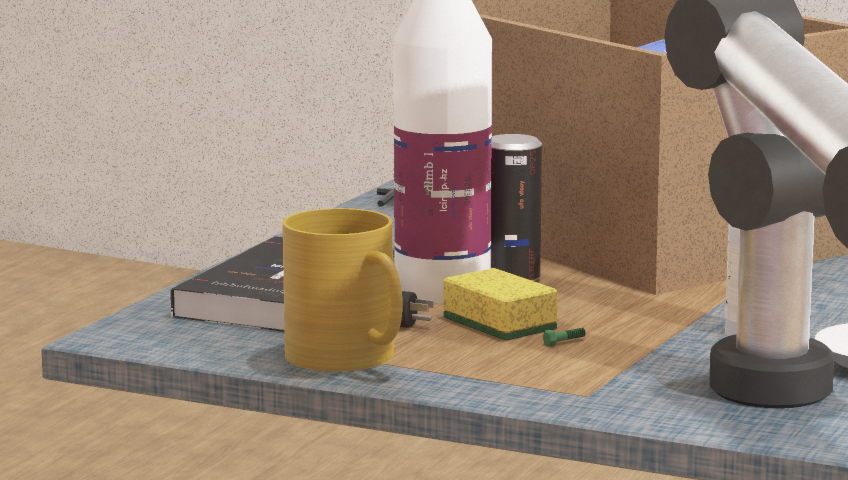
The mug at 340,289 has a depth from the camera of 1.8 m.
The can at 516,204 appears at a camera distance of 2.1 m.
In this image, the depth of the bolt at 562,336 is roughly 1.9 m.
The z-distance from the camera to the sponge at 500,303 is 1.9 m.
